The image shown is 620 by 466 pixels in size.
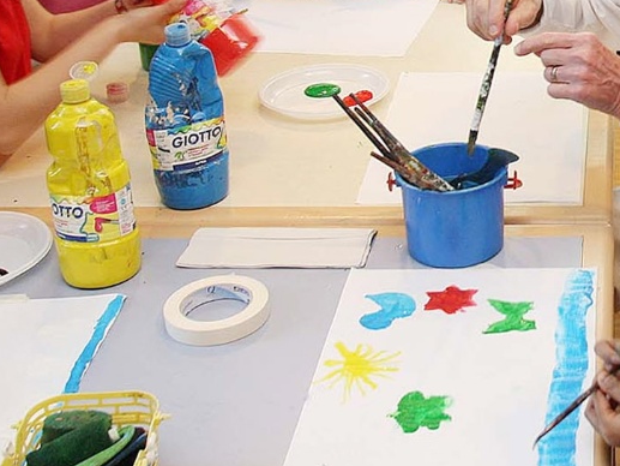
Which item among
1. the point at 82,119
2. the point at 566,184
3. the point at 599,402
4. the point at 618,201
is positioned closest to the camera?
the point at 599,402

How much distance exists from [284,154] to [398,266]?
0.38 m

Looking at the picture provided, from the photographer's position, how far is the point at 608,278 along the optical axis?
1320 millimetres

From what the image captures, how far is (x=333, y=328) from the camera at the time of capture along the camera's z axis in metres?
1.27

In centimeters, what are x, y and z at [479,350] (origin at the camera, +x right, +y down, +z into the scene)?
(18, 12, 121)

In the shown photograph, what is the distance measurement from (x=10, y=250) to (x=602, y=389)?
2.60ft

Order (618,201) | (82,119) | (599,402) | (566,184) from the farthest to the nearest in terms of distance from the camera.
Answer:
1. (618,201)
2. (566,184)
3. (82,119)
4. (599,402)

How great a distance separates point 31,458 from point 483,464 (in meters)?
0.39

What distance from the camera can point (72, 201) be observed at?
1332mm

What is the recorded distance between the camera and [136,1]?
2030mm

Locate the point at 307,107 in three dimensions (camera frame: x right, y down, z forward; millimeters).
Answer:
(-4, -197, 1835)

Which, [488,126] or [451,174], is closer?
[451,174]

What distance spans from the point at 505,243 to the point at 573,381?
0.29 metres

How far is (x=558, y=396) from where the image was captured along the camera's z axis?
1.12 m

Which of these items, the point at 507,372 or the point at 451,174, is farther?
the point at 451,174

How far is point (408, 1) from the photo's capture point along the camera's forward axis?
2331 millimetres

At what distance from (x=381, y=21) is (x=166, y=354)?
1.13 meters

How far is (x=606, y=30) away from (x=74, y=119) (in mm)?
1046

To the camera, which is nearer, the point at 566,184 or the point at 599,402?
the point at 599,402

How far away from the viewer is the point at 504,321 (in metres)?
1.25

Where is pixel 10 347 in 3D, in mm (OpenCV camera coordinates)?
(-321, 122, 1308)

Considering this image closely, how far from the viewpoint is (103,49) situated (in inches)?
70.5

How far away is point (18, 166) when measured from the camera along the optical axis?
5.70 ft
